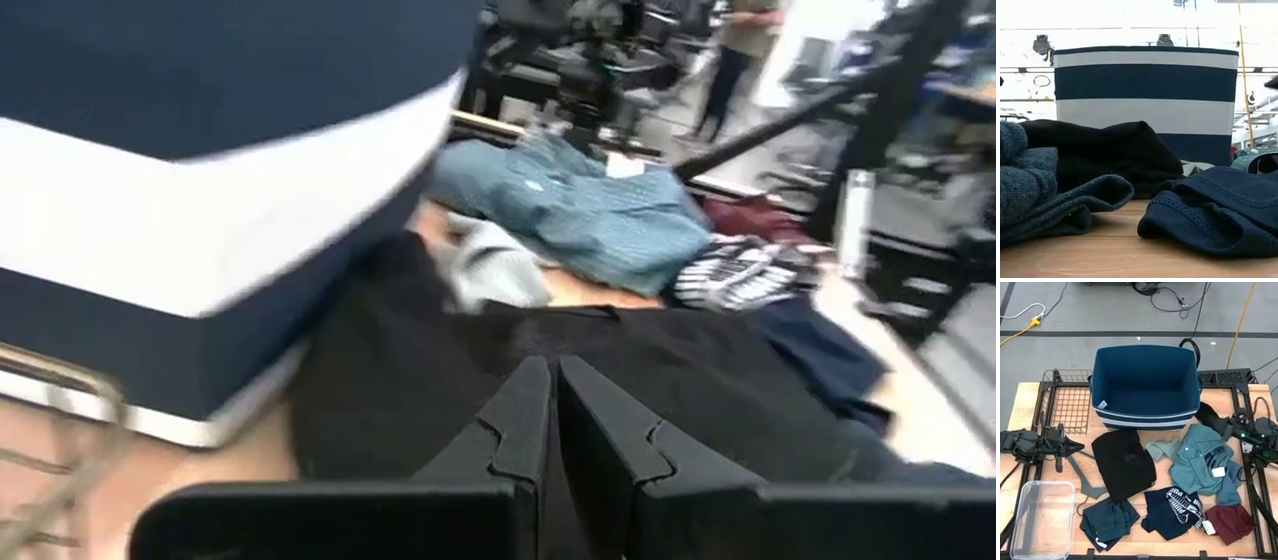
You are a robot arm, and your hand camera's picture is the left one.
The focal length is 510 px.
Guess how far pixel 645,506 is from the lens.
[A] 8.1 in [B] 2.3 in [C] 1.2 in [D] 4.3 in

B

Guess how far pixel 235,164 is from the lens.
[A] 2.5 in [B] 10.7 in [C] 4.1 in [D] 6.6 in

D

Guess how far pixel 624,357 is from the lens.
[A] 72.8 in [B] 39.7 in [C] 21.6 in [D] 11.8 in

D

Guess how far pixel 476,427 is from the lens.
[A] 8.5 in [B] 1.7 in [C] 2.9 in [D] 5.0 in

C

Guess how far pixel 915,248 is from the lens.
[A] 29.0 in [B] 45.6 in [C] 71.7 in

A

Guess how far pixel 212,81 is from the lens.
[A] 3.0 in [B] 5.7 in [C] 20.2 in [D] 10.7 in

B

